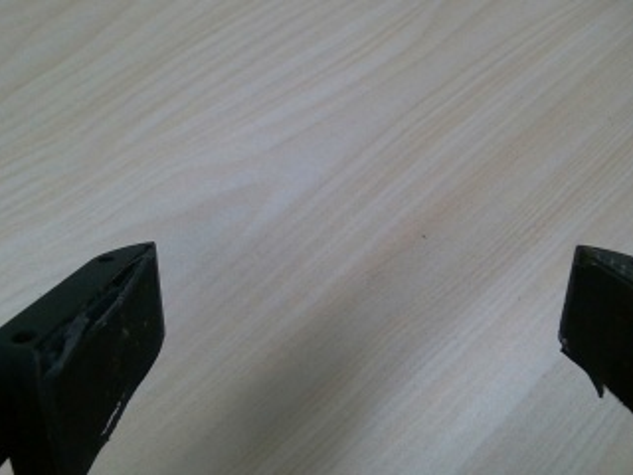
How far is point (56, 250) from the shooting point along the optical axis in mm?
171

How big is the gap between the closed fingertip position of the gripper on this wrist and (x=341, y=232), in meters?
0.07

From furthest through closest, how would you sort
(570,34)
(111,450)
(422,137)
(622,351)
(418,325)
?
(570,34) → (422,137) → (418,325) → (111,450) → (622,351)

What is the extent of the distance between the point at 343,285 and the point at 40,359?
12.6cm

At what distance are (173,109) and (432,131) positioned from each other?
0.400 ft

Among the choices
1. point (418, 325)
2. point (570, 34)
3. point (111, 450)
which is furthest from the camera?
point (570, 34)

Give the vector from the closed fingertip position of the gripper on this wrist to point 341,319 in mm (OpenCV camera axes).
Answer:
(-1, 25, 58)

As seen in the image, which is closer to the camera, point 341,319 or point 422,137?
point 341,319

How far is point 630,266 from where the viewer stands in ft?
0.25

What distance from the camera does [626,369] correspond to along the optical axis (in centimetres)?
7.4

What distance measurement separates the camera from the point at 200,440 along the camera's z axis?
0.500ft

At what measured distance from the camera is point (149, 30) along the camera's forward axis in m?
0.21

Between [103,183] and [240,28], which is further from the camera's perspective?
[240,28]

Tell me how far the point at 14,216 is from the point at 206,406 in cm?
10.9

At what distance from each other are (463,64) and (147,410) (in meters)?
0.22

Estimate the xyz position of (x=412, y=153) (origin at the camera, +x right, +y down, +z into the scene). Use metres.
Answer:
(0.045, -0.039, 0.200)

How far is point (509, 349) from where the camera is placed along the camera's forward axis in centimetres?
17.3

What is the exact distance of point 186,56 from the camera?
0.683ft

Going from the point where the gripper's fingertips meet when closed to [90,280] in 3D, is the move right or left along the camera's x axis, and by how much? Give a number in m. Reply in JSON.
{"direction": "left", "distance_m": 0.051}

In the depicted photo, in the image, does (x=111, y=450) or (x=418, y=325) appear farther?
(x=418, y=325)

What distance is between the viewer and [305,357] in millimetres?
165

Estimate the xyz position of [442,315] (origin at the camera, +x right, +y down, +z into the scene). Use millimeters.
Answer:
(52, 32, 175)

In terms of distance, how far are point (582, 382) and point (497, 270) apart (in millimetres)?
55

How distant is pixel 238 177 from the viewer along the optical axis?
188mm

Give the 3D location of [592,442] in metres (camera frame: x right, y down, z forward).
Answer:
(0.107, 0.079, 0.163)

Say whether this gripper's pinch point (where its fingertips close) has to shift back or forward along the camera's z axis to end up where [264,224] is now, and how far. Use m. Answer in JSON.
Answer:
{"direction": "forward", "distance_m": 0.069}

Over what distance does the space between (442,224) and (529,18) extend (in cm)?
14.2
